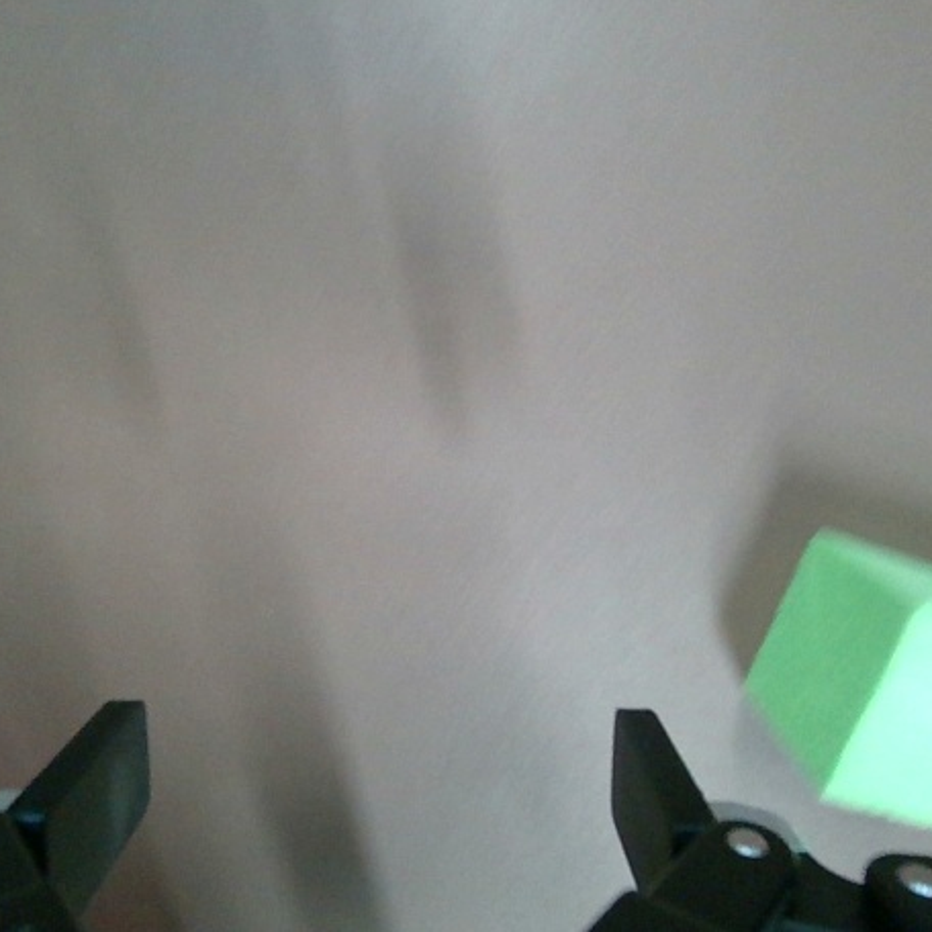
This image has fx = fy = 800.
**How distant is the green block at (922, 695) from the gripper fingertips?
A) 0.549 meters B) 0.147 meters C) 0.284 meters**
B

